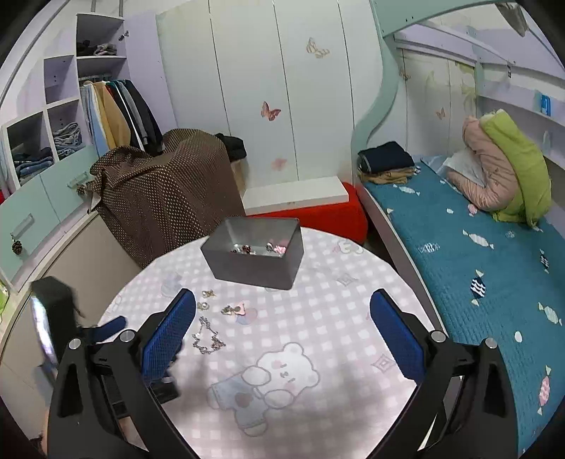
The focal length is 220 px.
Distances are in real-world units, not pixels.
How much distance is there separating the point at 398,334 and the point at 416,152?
1623 mm

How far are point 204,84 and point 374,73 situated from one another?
42.04 inches

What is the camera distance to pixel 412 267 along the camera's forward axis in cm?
67.8

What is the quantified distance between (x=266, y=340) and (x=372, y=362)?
5.34 inches

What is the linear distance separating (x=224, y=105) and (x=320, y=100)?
0.592 m

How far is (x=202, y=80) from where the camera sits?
1.059 meters

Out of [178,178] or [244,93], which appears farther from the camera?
[244,93]

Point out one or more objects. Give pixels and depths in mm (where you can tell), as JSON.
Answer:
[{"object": "red bench", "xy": [318, 215], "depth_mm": 1205}, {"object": "teal cover", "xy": [477, 265]}, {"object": "brown dotted cloth", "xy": [162, 191], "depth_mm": 664}, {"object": "chain", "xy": [208, 339]}, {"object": "grey box", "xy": [254, 254]}, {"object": "round table", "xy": [318, 406], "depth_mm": 171}]

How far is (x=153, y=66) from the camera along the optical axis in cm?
90.8

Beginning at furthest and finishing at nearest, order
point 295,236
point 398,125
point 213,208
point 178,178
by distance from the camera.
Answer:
point 398,125, point 213,208, point 178,178, point 295,236

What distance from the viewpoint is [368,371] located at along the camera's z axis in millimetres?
193

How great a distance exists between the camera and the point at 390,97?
1.075m

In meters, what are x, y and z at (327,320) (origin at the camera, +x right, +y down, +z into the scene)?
(0.059, 0.119, 0.264)

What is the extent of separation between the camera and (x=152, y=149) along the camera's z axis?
1083 millimetres

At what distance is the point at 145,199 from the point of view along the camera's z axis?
69.6 centimetres

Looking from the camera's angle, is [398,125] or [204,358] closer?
[204,358]

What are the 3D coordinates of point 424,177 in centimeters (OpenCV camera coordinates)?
(88.5, -32.4, 112.2)

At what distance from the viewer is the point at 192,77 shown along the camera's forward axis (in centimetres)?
103.9
